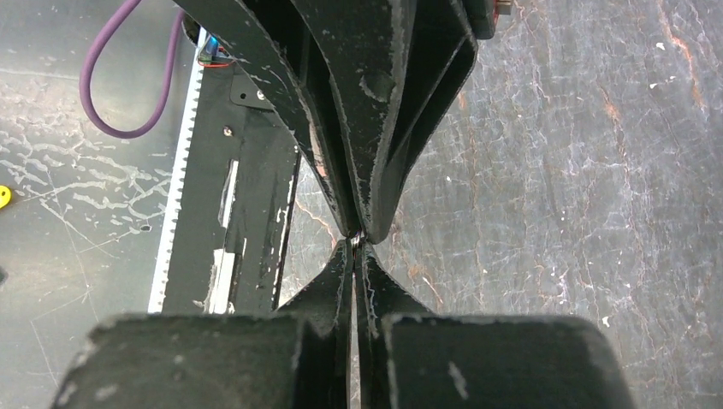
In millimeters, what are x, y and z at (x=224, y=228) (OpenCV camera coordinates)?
(-143, 25, 385)

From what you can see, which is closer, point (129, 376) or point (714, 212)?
point (129, 376)

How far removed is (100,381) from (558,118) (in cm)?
46.0

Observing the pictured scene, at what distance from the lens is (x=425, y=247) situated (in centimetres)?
39.4

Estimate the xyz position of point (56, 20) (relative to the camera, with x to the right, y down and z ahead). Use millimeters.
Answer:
(-328, -198, 393)

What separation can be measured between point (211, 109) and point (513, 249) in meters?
0.355

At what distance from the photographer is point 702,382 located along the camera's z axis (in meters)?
0.394

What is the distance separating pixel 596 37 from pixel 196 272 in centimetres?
50.9

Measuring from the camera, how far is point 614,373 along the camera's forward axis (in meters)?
0.031

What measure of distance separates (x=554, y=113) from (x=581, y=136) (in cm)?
3.9

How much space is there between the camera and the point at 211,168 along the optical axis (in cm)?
38.8

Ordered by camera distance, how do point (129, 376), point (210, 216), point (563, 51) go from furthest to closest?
point (563, 51), point (210, 216), point (129, 376)

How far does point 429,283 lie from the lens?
39.1cm

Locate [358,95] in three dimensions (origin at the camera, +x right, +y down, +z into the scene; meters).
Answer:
(-0.001, -0.025, 0.086)

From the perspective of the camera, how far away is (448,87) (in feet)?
0.435

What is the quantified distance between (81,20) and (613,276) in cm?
63.7

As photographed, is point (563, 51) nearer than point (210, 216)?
No

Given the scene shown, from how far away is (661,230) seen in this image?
1.323 feet

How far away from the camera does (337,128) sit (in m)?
0.109

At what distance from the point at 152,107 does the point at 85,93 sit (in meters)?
0.116

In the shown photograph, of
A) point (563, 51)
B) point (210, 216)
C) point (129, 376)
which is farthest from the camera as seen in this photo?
point (563, 51)

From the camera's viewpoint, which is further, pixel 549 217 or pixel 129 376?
pixel 549 217

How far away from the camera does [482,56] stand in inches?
16.12
